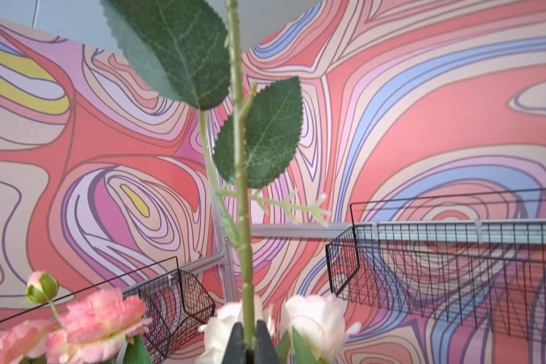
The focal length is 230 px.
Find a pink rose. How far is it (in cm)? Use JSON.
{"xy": [104, 320], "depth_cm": 18.9}
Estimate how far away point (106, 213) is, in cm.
55.4
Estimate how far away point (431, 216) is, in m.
0.446
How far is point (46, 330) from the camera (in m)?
0.226
